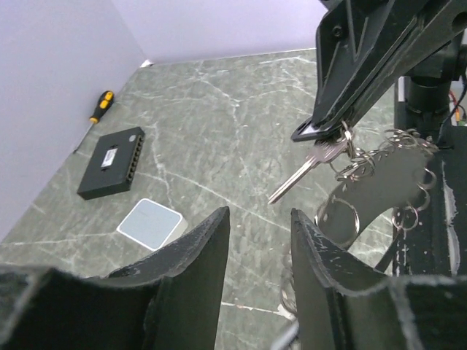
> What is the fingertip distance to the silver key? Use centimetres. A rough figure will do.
4 cm
